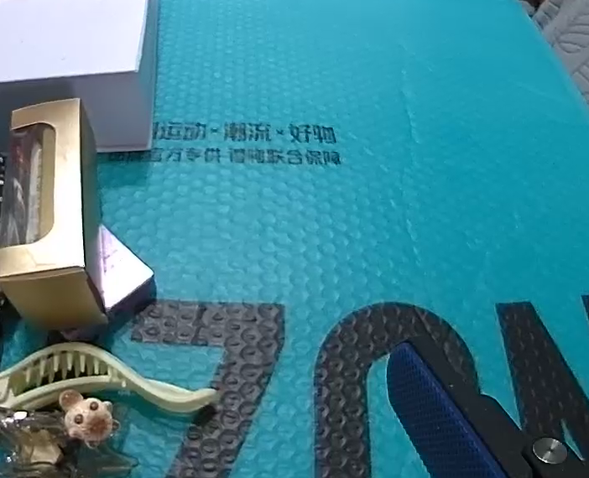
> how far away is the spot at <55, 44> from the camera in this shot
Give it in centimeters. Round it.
Maybe 34 cm.
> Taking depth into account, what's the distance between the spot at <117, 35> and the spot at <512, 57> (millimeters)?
Looks like 324 mm.
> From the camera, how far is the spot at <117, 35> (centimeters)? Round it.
Depth: 35 cm.
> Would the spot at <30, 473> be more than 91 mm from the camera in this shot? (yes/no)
yes
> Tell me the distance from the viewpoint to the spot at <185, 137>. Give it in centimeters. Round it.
Somewhere near 30 cm.
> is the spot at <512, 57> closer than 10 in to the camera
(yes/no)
no
